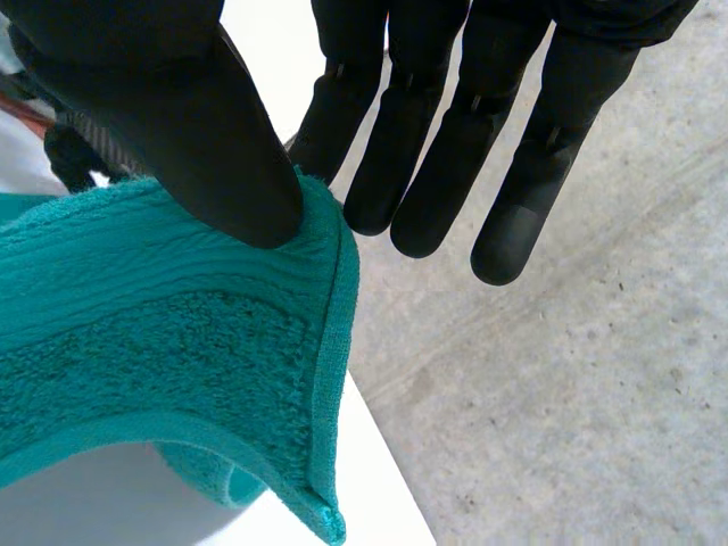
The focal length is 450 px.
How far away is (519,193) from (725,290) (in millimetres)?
608

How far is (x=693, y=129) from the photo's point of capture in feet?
2.049

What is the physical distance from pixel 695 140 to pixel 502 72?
2.201 ft

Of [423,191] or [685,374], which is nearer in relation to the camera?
[423,191]

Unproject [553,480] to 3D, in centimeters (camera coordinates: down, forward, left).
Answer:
(28.5, 60.0, -26.1)

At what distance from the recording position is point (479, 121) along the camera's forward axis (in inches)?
5.17

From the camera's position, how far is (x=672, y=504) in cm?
53.4

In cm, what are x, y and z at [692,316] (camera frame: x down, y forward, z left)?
(6.1, 57.1, -42.7)

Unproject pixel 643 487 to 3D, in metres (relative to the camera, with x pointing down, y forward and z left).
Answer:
(0.272, 0.552, -0.353)

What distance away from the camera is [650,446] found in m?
0.558

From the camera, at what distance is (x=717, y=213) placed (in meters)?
0.586

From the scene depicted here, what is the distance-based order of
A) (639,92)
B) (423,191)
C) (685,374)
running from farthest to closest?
(639,92) > (685,374) > (423,191)

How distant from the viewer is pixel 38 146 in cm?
49.0

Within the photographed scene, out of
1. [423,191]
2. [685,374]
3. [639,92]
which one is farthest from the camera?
[639,92]

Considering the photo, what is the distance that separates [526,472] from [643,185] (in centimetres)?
43.9

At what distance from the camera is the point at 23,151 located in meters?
0.468

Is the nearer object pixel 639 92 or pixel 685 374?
pixel 685 374

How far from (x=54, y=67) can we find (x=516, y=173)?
10.7 cm

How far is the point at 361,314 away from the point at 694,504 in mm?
524

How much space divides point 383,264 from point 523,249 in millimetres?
690

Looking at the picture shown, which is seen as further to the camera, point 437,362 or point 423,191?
point 437,362

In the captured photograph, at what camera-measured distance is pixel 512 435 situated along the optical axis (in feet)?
2.096

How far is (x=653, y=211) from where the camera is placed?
0.622 m
